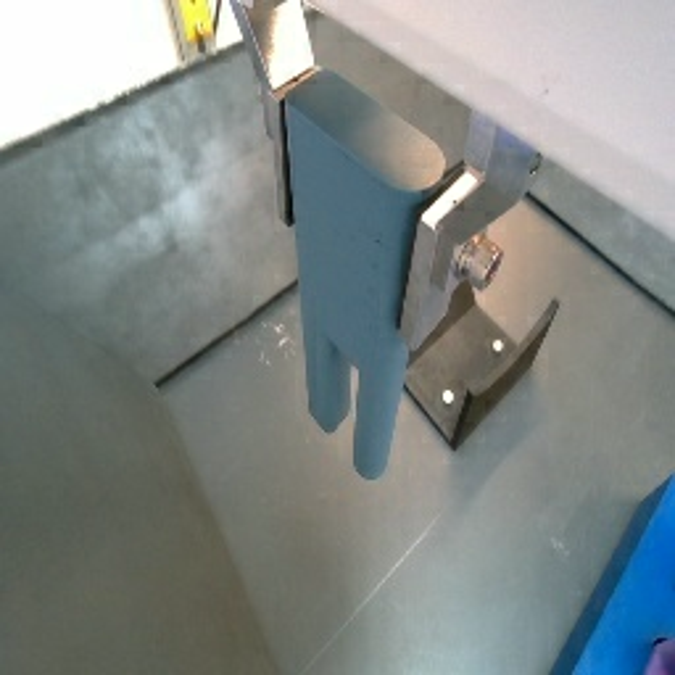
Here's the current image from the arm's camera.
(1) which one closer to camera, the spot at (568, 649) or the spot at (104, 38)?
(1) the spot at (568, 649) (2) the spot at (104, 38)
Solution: 1
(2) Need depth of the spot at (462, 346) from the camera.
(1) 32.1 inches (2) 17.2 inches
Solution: 2
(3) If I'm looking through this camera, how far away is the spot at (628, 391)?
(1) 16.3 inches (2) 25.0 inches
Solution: 1
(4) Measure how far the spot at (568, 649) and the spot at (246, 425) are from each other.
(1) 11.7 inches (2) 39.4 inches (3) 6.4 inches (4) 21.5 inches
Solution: 1
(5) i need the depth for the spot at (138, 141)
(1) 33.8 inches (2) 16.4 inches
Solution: 2
